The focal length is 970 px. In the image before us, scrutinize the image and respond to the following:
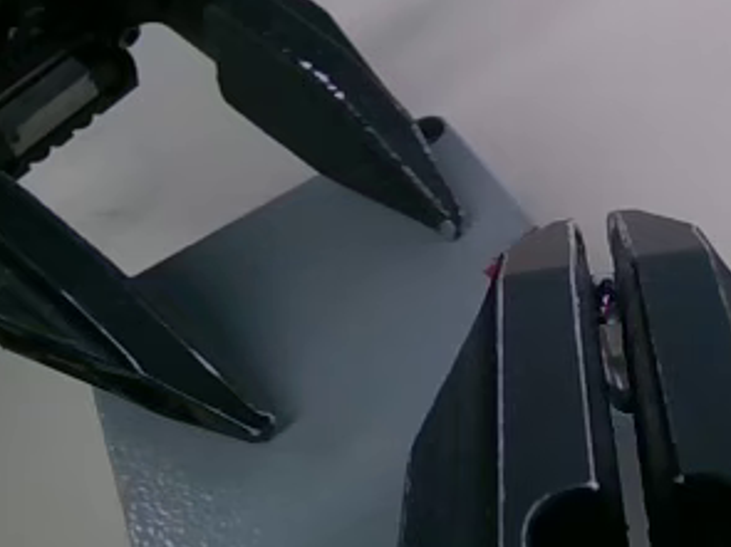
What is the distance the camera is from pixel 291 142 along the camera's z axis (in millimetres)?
174

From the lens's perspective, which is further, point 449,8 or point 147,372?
point 449,8

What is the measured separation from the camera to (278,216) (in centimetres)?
17.2

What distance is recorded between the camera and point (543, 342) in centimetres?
7.6

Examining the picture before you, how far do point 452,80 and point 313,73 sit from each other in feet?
0.39

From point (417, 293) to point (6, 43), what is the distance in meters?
0.08

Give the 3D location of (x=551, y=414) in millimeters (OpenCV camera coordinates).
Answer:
(13, 10, 69)

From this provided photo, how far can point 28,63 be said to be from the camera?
16.8 centimetres

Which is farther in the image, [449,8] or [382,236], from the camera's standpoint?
[449,8]

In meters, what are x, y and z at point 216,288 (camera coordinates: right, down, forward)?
(-0.023, 0.002, 0.164)

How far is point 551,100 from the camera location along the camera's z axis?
9.83 inches

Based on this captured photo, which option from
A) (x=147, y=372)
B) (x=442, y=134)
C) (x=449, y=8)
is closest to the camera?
(x=147, y=372)

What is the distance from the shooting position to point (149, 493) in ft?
0.46

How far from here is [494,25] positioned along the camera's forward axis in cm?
27.9

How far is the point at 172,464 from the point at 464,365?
0.07m

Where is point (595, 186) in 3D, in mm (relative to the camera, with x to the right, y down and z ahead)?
(54, -20, 224)

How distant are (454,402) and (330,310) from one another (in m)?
0.08

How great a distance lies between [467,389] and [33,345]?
8.5 centimetres

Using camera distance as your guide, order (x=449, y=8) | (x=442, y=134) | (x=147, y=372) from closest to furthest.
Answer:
(x=147, y=372)
(x=442, y=134)
(x=449, y=8)

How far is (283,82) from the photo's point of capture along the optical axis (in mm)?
162

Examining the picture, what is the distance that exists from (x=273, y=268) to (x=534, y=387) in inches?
3.79

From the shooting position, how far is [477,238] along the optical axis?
6.10 inches

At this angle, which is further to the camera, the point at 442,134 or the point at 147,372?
the point at 442,134
